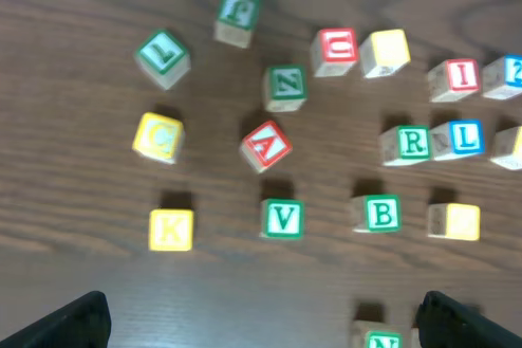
Which way should the gripper drift, left or right, to bump into the yellow cube at [159, 139]? Left.
If a hook dragged the yellow block at [170, 232] horizontally until it reached the nearer side edge of the picture, would it move right or left? Left.
Is the statement 'the red-lettered cube at [335, 56] is to the right of the gripper, as the camera sees it' true or false? True.
Suppose someone at the camera is told the small wooden cube at [161, 56] is leftward of the red-lettered cube at [335, 56]. Were they told the truth? Yes.
Sliding a ruler held flat across the picture from its bottom edge upward, which of the small wooden cube at [161, 56] or the yellow block at [170, 232] does the ruler reach first? The yellow block.
